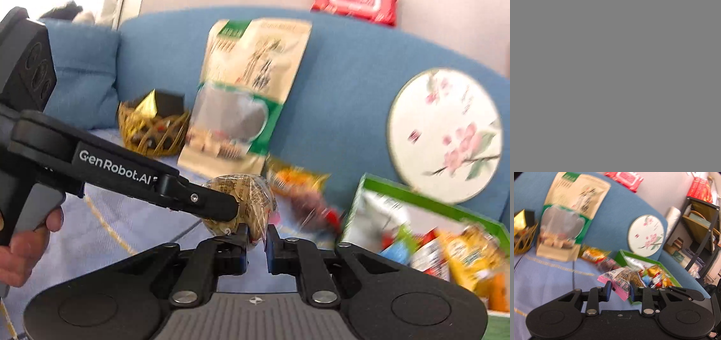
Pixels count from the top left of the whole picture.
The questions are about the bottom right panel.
**What distance separates the big beige-green snack bag at x=565, y=217 from the camera? Answer in a sentence.**
The photo places the big beige-green snack bag at x=565, y=217 at a depth of 214 millimetres.

**At what distance from the camera does the round floral fan at x=645, y=235 appear? Answer in a sentence.**
The distance from the camera to the round floral fan at x=645, y=235 comes out to 422 millimetres.

**From this vantage point, how far off is the spot at x=550, y=200? Answer in a sentence.**
The photo places the spot at x=550, y=200 at a depth of 180 millimetres.

